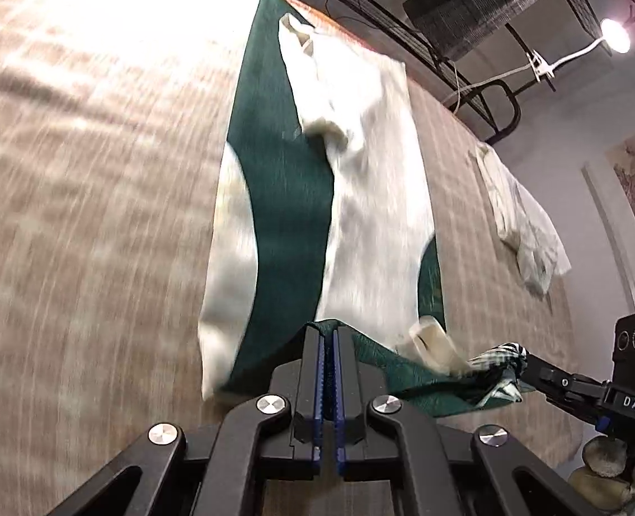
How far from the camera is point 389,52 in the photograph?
132.5 cm

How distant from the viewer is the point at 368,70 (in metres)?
0.397

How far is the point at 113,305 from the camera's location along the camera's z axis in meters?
0.163

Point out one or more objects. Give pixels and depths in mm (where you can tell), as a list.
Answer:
- crumpled white cloth (525, 226): 523 mm
- small bulb lamp (616, 36)
- plaid brown counter (44, 209): 151 mm
- green-and-white garment (324, 209): 274 mm

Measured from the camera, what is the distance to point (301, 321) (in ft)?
0.738

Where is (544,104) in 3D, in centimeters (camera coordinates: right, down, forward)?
(113.3, -76.8, 133.8)

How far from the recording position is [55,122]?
16.7 cm

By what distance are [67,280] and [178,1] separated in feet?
1.013

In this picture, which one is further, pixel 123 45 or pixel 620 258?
pixel 620 258

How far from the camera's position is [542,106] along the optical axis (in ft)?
4.406

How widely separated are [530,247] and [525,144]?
1.238 m

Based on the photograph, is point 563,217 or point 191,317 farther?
point 563,217

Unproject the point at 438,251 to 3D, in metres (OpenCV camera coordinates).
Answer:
(0.133, -0.008, 0.364)

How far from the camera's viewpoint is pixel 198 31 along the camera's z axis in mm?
272

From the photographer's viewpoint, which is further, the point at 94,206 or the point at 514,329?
the point at 514,329

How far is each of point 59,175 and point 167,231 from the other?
8.1 cm

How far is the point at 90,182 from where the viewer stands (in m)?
0.174

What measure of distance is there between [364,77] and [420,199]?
16.6 cm
